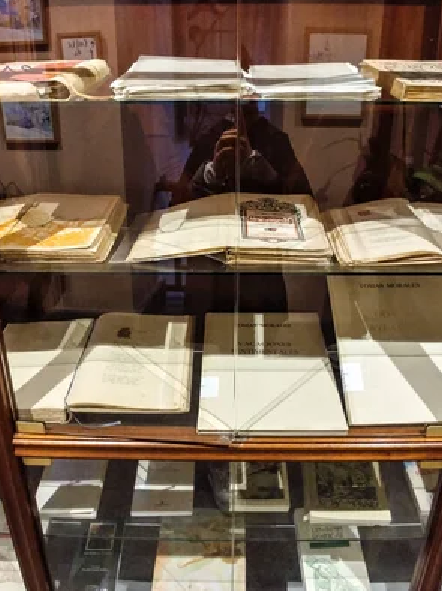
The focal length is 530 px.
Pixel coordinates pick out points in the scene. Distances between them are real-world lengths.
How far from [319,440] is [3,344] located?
0.55 m

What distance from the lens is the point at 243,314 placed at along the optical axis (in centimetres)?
112

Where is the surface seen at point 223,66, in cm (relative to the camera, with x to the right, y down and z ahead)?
(1, -41, 92)

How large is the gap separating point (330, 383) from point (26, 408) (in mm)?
551

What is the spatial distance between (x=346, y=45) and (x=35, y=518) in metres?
1.05

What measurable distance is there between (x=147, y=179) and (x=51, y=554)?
85cm

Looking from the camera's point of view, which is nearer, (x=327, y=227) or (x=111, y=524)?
(x=327, y=227)

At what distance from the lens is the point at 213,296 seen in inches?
41.2

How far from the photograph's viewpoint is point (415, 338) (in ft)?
3.51

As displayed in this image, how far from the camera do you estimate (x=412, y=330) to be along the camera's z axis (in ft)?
3.52

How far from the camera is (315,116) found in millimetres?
957

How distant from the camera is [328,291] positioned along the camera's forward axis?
3.42ft

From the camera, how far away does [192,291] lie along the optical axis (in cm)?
103

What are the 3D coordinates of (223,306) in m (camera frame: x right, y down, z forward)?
(0.01, 0.02, 1.09)

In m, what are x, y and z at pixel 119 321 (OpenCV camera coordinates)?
(-0.21, 0.05, 1.10)

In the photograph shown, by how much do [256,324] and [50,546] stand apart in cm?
67

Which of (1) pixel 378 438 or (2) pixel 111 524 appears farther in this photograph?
(2) pixel 111 524

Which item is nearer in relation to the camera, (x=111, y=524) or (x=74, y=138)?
(x=74, y=138)

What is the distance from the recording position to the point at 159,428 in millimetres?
944

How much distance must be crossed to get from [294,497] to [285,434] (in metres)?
0.33

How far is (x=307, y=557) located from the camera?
4.04 ft
